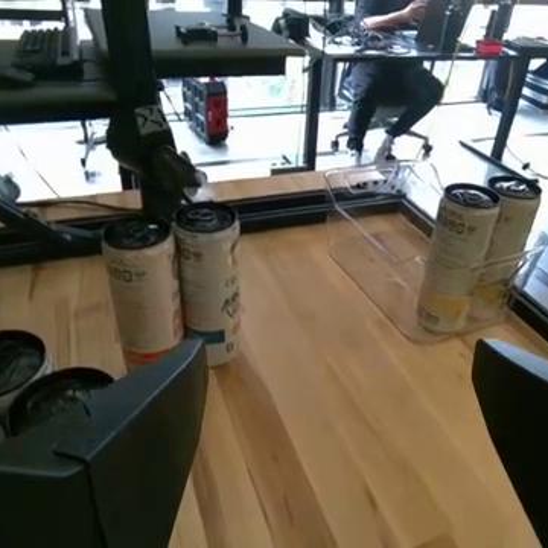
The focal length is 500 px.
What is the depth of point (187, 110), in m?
3.513
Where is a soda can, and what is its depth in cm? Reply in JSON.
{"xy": [468, 212], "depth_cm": 47.1}
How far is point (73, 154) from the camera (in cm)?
296.1
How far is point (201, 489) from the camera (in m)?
0.385
